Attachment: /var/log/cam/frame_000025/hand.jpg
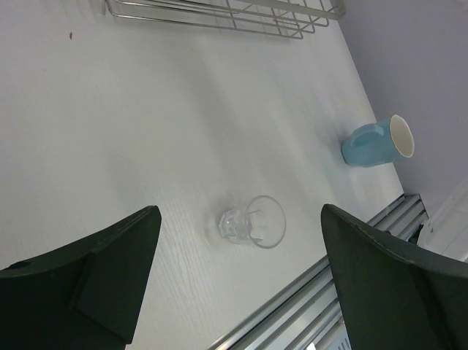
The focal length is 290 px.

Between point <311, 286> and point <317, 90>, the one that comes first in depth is point <311, 286>.
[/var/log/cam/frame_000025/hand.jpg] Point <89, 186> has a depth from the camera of 303 mm.
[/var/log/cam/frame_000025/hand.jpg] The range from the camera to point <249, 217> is 359 mm.
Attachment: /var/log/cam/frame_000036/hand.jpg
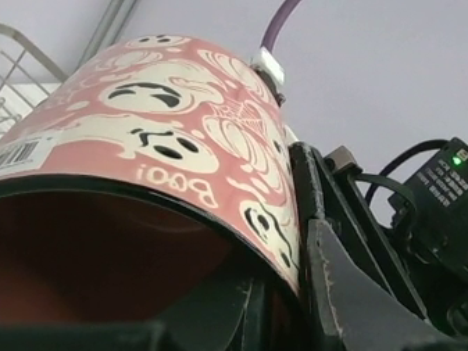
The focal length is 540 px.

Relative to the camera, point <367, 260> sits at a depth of 207 mm.
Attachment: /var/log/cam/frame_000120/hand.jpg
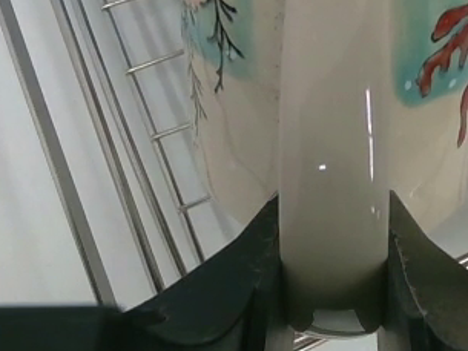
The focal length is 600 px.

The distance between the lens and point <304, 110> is 100 mm.
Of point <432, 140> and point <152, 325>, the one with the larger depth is point <432, 140>.
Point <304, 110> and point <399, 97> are 30 mm apart.
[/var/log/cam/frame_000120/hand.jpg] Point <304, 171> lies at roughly 102 mm from the camera.
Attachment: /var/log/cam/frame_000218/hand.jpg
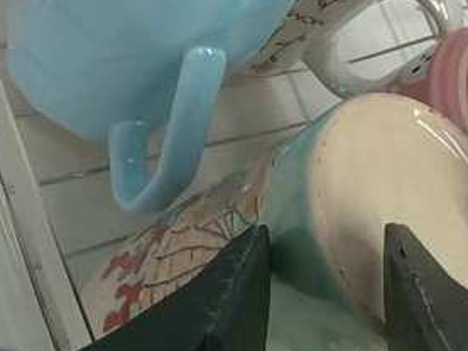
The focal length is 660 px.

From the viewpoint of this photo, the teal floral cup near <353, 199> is 145 mm away.
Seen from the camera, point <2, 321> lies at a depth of 259 mm.
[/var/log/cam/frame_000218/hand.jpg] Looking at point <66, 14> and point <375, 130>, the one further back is point <66, 14>.
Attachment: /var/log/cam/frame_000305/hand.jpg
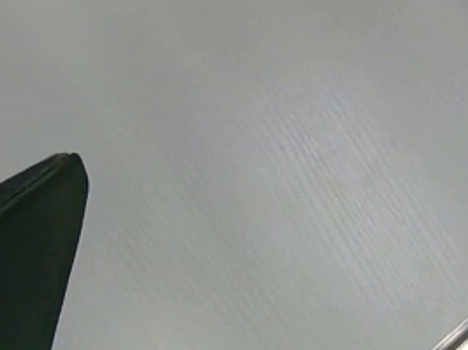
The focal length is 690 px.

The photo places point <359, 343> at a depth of 390 mm.
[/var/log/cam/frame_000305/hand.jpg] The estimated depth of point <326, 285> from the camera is 389 mm.
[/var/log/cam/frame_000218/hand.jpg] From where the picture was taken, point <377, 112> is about 160 mm away.
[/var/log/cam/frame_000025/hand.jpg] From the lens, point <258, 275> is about 400 mm away.
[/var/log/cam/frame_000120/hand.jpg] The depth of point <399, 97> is 119 mm.
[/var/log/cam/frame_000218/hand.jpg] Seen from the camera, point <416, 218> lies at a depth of 153 mm.
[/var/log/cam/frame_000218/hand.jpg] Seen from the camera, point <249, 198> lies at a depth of 178 mm.
